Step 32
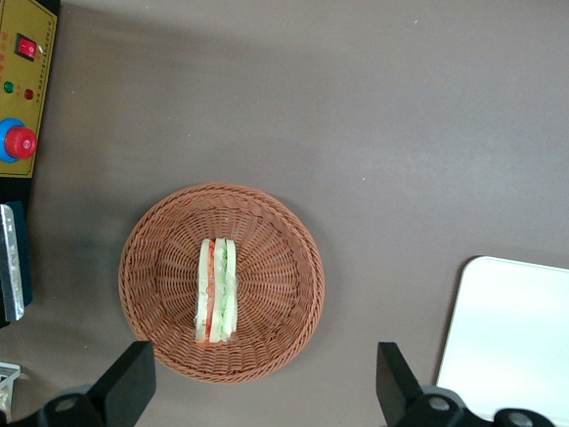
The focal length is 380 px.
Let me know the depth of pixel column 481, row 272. 56.6cm from the camera.
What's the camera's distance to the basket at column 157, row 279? The basket at column 157, row 279 sits about 58.4cm away.
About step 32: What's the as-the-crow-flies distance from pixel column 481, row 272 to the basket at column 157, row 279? It's about 49.8cm.
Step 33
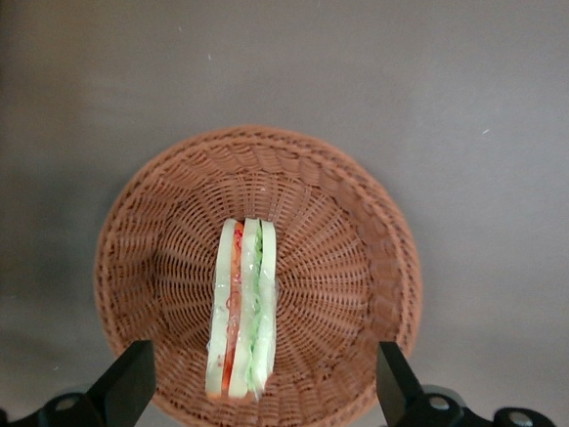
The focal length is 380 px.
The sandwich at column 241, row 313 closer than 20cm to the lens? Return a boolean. False
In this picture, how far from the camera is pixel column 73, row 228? 40.3cm or so.
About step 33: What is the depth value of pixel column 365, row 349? Estimated at 34.9cm.
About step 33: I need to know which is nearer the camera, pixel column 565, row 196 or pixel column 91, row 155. That's pixel column 565, row 196.
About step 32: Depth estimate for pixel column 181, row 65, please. Roughly 56.3cm.
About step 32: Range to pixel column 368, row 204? I'd say 56.9cm.
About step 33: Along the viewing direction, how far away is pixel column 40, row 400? 43.4cm from the camera.
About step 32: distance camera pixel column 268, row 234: Somewhere near 56.3cm.
